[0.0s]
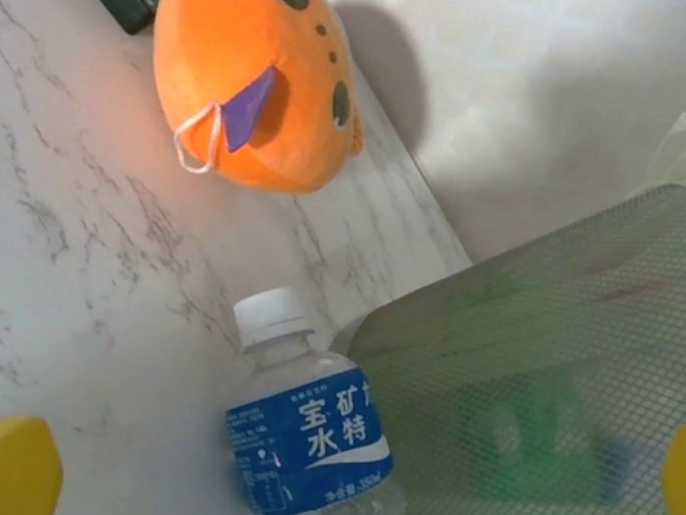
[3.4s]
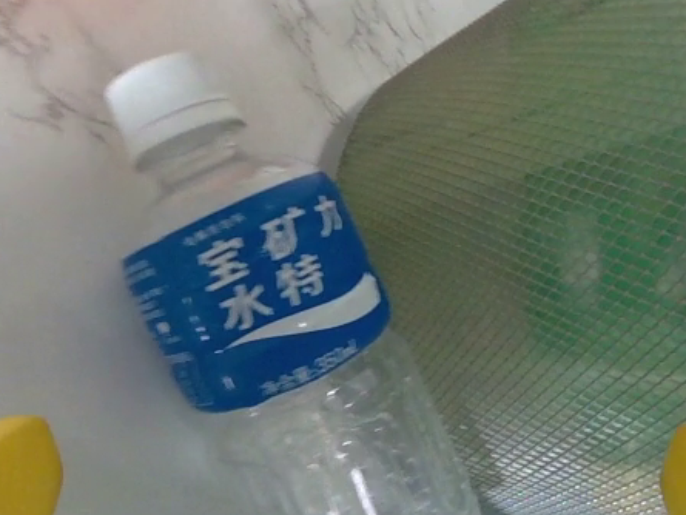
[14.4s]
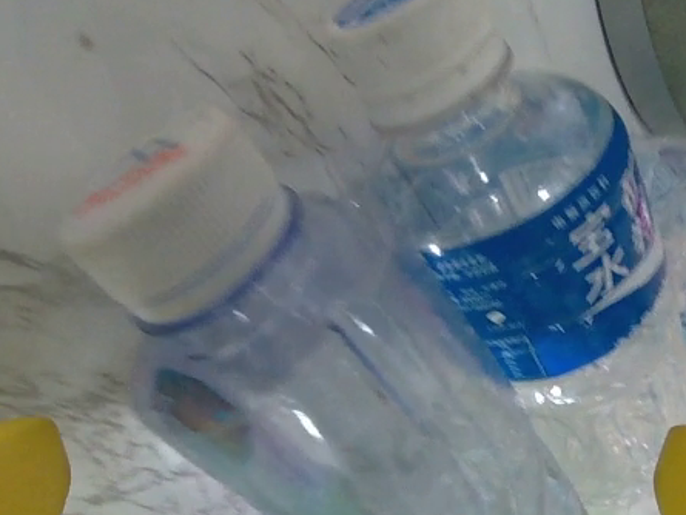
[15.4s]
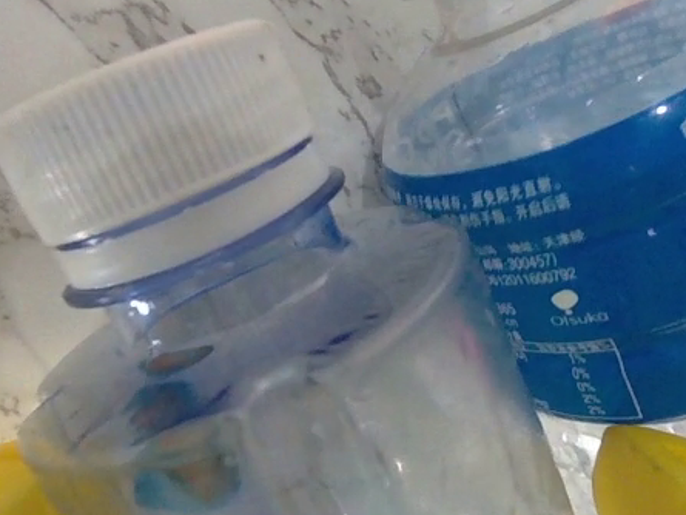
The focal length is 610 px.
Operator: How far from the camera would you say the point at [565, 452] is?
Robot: approximately 14.4 cm
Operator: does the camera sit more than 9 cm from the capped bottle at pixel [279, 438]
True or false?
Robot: false
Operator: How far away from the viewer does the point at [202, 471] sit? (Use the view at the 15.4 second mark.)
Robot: approximately 6.4 cm
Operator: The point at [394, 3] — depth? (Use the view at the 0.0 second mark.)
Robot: approximately 52.7 cm
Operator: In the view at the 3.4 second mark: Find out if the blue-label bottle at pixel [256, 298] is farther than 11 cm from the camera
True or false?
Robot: true
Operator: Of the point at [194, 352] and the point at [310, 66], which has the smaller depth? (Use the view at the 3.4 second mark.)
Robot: the point at [194, 352]
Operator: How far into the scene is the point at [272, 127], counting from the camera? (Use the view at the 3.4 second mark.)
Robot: approximately 23.3 cm
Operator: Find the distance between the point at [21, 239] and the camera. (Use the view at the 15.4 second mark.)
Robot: approximately 8.4 cm
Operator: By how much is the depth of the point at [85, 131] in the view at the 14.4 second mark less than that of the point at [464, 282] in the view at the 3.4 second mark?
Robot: 6.1 cm
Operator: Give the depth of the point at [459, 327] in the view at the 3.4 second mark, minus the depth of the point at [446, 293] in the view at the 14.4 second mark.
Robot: 4.8 cm
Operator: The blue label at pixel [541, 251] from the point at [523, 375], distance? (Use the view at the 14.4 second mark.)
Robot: approximately 3.5 cm
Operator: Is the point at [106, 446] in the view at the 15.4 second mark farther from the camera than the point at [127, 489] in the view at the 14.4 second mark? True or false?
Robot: false
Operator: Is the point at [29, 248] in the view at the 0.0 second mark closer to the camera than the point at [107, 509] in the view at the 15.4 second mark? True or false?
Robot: false
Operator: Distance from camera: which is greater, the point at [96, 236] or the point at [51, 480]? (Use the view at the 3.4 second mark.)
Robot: the point at [96, 236]
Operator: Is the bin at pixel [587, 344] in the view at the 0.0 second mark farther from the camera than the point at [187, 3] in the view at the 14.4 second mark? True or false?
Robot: true
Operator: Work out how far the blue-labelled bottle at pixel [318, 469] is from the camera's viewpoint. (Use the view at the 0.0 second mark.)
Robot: approximately 23.0 cm
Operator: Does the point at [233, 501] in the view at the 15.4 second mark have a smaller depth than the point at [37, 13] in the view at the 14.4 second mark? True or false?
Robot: true
